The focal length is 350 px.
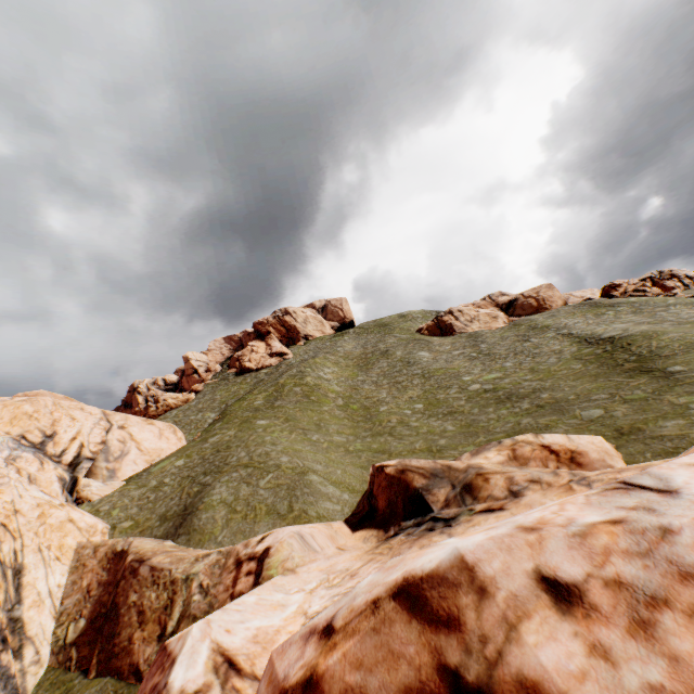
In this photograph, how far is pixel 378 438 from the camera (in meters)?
27.0

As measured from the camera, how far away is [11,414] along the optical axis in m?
21.2

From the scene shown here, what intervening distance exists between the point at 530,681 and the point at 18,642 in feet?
58.0

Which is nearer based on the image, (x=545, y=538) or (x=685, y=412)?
(x=545, y=538)

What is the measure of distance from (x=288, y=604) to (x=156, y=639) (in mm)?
6220

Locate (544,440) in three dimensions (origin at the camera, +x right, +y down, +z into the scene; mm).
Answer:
(8746, 4145, 15336)

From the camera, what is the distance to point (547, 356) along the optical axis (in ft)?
114

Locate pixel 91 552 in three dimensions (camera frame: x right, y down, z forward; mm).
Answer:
(-12005, 9660, 16312)

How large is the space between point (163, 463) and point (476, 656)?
29.2 metres

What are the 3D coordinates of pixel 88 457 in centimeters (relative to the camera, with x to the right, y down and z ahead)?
(-1782, 758, 2391)

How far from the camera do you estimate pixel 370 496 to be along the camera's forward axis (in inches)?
602

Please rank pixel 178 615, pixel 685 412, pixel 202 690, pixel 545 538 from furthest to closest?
pixel 685 412 > pixel 178 615 > pixel 202 690 > pixel 545 538

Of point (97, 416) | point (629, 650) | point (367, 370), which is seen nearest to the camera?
point (629, 650)

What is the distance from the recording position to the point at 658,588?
3.04 meters

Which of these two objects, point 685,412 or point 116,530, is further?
point 116,530

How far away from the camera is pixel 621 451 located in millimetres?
15844

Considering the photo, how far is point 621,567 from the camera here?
3168mm

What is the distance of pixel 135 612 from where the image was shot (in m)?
11.9

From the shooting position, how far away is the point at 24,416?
21391mm

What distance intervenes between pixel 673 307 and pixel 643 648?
48.5 meters

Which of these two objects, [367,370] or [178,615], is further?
[367,370]

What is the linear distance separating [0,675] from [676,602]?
1604 centimetres

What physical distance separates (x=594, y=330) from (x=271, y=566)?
38341mm
